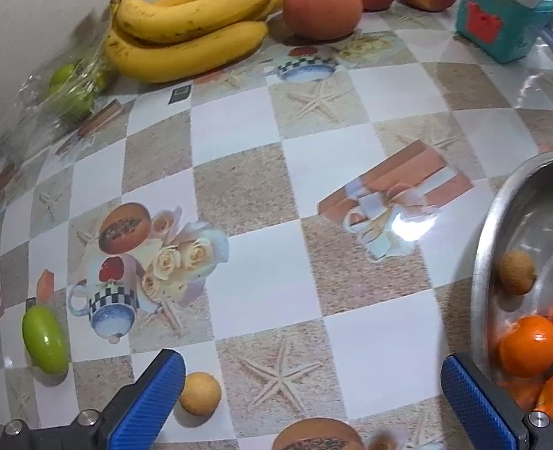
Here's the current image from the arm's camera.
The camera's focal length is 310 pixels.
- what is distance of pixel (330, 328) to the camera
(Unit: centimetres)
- 16.1cm
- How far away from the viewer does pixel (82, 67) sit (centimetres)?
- 26.4cm
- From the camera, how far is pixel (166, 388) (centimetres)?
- 9.4cm
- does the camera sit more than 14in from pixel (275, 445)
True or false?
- False
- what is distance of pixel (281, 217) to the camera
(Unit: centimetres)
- 19.1cm
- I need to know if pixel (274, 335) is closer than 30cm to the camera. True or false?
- True
